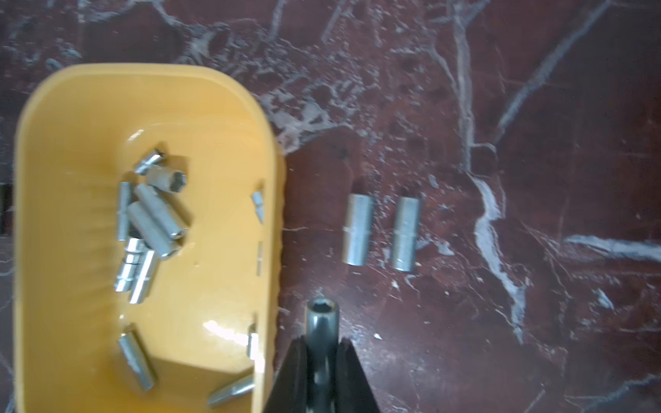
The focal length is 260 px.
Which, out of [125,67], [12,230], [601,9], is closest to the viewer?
[125,67]

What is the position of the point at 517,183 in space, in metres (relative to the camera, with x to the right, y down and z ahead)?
(0.130, -0.015, 0.187)

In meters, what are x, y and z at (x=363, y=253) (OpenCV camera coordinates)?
(0.022, 0.030, 0.183)

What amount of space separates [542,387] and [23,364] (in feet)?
1.158

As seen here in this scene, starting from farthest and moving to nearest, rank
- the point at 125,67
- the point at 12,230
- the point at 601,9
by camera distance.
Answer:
the point at 12,230
the point at 601,9
the point at 125,67

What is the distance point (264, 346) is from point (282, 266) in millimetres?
71

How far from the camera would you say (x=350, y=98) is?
19.4 centimetres

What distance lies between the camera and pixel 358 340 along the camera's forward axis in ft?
0.670

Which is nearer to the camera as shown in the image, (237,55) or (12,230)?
(237,55)

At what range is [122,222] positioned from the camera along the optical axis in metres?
0.202

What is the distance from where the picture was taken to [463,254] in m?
0.194

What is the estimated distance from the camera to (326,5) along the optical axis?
19.2 cm

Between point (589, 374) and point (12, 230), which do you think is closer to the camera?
point (589, 374)

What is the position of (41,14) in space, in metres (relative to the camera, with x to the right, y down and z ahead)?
(-0.254, -0.157, 0.214)

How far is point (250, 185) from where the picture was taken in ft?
0.658

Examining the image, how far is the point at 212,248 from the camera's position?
0.207m

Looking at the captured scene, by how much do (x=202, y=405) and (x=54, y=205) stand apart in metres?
0.181

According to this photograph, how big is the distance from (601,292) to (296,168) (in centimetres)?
22.8

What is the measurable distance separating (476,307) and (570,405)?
0.293 ft

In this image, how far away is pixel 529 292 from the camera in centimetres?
19.1

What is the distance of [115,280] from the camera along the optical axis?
21.2 cm

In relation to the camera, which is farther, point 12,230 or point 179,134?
point 12,230

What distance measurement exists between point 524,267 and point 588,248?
0.042m
